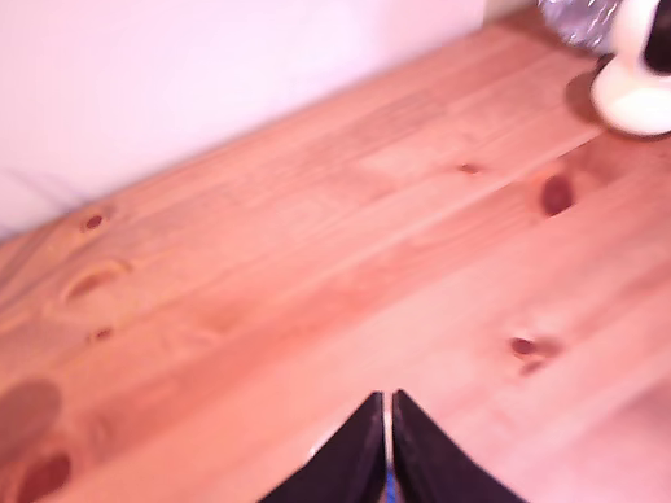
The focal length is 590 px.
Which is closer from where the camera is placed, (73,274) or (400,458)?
(400,458)

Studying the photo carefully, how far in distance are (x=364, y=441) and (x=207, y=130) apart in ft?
1.511

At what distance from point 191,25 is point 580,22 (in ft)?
1.202

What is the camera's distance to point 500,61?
572mm

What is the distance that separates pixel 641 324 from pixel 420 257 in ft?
0.509

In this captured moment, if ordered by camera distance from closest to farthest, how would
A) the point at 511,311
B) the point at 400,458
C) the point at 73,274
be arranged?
1. the point at 400,458
2. the point at 511,311
3. the point at 73,274

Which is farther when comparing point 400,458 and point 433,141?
point 433,141

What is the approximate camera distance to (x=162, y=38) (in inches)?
17.57

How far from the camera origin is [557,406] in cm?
35.3

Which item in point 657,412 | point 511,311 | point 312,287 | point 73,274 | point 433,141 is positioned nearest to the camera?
point 657,412

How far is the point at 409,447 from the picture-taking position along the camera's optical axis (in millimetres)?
100

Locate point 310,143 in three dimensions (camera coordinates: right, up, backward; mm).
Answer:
(-22, 96, -527)

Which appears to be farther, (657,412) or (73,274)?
(73,274)

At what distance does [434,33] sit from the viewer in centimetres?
58.4

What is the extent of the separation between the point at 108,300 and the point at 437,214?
25.6 centimetres

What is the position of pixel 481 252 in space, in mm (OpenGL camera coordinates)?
(108, 0, -432)

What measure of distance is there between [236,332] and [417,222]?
0.529ft

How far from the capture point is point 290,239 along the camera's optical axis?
0.460 m

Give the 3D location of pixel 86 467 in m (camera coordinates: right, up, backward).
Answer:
(-0.152, -0.132, -0.363)

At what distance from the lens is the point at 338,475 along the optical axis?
91 millimetres

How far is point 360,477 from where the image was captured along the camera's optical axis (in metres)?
0.094

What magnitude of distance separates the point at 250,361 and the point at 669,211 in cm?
32.7

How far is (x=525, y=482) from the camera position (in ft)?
1.072
